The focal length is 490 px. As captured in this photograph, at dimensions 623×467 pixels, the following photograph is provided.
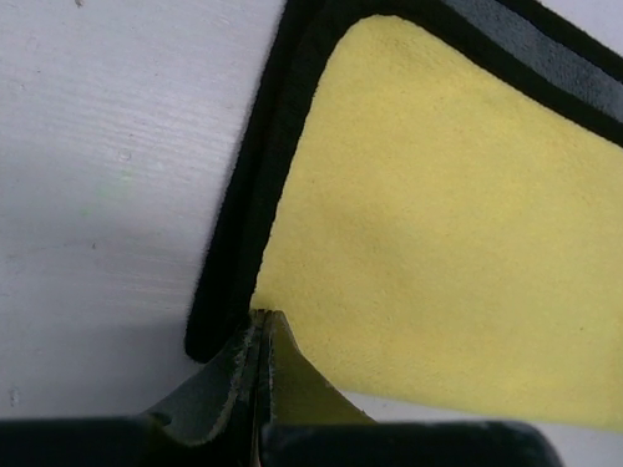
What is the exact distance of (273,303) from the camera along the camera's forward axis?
15.1cm

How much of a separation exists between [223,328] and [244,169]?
47mm

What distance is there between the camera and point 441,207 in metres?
0.176

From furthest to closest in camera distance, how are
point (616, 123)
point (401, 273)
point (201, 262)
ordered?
point (616, 123), point (401, 273), point (201, 262)

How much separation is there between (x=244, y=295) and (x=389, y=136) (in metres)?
0.071

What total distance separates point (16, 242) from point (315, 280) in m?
0.085

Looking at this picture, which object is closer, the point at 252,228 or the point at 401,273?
the point at 252,228

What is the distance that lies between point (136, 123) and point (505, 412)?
182 millimetres

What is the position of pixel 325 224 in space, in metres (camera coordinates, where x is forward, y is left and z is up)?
(0.155, -0.004, 0.003)

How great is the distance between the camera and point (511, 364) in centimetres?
20.2

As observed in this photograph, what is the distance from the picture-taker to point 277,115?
0.143m

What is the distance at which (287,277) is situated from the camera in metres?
0.152

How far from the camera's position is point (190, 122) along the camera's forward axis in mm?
136

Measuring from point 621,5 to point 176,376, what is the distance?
0.237 m

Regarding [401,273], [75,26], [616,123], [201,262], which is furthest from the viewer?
[616,123]

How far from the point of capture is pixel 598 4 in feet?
0.686

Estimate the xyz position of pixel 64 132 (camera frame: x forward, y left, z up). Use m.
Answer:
(0.121, 0.063, 0.026)

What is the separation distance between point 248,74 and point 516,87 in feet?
0.340

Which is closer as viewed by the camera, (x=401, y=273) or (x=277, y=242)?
(x=277, y=242)

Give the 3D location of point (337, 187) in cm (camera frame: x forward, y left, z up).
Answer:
(15.6, -0.8, 1.5)

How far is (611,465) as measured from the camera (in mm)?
249

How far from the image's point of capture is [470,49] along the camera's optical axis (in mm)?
172
